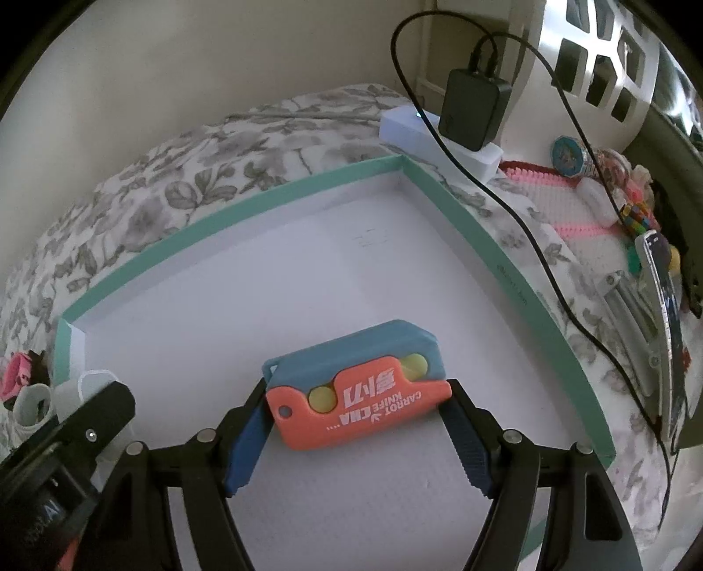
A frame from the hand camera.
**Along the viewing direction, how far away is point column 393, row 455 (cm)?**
The depth is 10.8 cm.

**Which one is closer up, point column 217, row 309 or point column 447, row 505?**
Looks like point column 447, row 505.

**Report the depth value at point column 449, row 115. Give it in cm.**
Somewhere near 16.3 cm.

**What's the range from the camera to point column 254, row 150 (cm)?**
22.0 cm or so.

